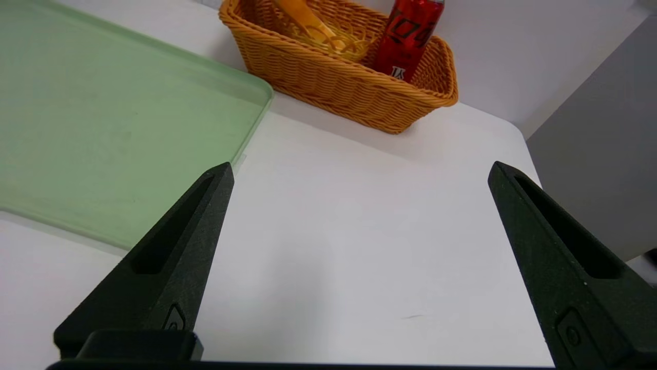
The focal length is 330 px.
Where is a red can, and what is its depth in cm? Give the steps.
Location: (408, 35)
Endpoints: (386, 25), (427, 43)
Size in pixels = √((427 − 386)² + (43 − 25)²) = 45 px
True size ≈ 5.3 cm
Depth = focal length × true size / size in pixels = 330 × 5.3 / 45 = 38.9 cm
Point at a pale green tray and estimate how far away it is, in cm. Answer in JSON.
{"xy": [102, 128], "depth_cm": 31.7}
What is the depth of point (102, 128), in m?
0.316
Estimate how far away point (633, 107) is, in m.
0.568
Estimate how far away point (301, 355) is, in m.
0.240
